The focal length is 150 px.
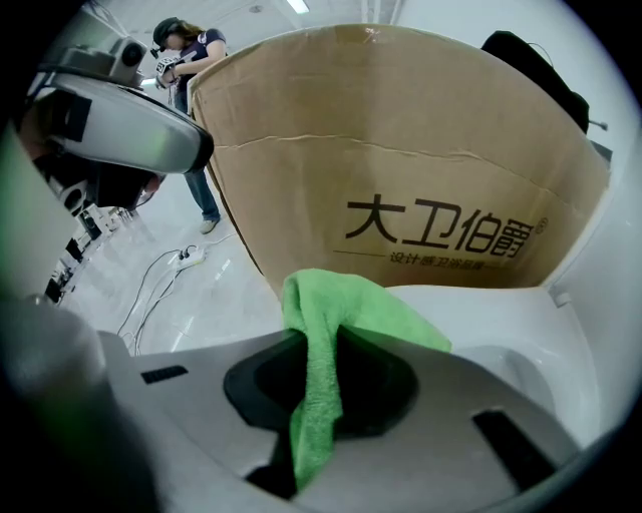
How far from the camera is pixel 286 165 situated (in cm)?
17.8

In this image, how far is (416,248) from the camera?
0.725 feet

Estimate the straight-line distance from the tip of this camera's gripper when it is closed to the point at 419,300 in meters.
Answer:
0.102

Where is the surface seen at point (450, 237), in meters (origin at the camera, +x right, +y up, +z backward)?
(0.194, 0.022, -0.192)

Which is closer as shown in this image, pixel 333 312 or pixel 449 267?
pixel 333 312

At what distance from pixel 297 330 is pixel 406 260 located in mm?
219

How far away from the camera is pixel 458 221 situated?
17.2cm

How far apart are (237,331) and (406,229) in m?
0.622

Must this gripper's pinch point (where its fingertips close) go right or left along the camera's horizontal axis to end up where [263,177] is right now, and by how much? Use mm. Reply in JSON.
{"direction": "left", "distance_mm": 80}

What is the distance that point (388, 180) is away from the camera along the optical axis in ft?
0.547

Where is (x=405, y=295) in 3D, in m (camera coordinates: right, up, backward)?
(0.079, -0.042, -0.134)

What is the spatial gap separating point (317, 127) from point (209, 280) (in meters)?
0.825

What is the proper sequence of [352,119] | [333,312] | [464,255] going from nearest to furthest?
[333,312], [352,119], [464,255]

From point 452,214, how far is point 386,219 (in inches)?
3.79

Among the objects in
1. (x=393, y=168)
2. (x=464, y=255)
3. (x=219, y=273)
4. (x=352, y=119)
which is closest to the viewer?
(x=352, y=119)

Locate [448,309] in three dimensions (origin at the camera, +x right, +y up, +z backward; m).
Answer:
(0.121, -0.055, -0.117)

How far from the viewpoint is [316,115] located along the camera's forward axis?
0.427 feet

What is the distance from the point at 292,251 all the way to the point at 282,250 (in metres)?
0.022

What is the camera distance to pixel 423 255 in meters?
0.226

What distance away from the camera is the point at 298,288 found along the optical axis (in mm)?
111

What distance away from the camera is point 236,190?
0.217 meters

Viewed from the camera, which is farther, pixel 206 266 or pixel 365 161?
pixel 206 266

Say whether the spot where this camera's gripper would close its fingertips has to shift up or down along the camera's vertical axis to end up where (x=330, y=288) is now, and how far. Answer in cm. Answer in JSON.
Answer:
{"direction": "up", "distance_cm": 2.6}

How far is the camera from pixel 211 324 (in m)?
0.501

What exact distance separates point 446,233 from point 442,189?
2.84 inches

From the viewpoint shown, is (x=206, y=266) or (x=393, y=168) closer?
(x=393, y=168)

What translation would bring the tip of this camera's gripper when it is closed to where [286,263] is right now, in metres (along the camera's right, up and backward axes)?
(-0.074, 0.030, -0.210)
